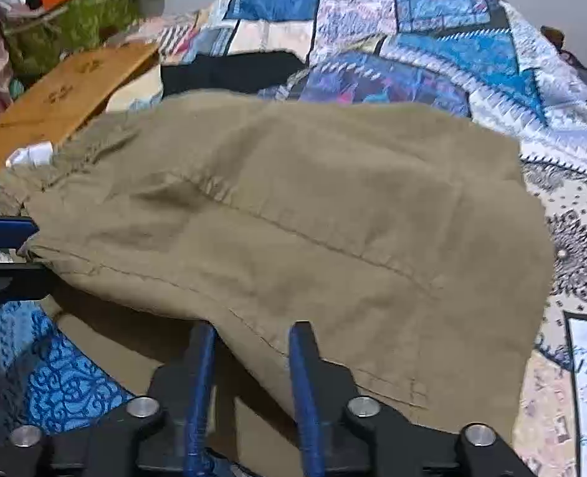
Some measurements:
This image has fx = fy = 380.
front-most of the spot at (x=187, y=286), the spot at (x=33, y=76) - The spot at (x=187, y=286)
the spot at (x=90, y=358)–the spot at (x=187, y=286) distance - 6.2 cm
sensor-to-spot at (x=374, y=358) distance - 15.2 cm
the spot at (x=245, y=202) depth - 17.9 cm
the spot at (x=443, y=315) to the spot at (x=33, y=76) dist - 202.3 cm
camera range to the spot at (x=490, y=230) - 19.5 cm
the spot at (x=443, y=315) depth estimate - 17.0 cm
the spot at (x=90, y=358) z distance from camera - 15.1 cm
